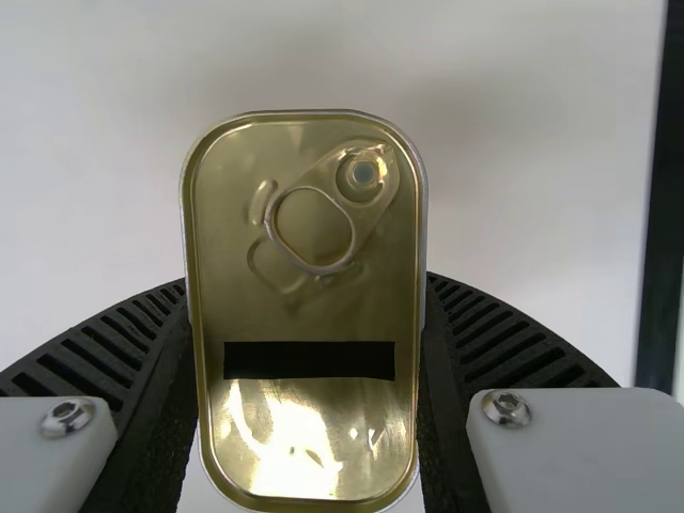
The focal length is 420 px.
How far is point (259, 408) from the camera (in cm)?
9.5
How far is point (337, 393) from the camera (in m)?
0.094
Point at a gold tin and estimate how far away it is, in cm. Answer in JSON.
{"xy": [305, 203], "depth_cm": 9.0}
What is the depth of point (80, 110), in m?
0.218
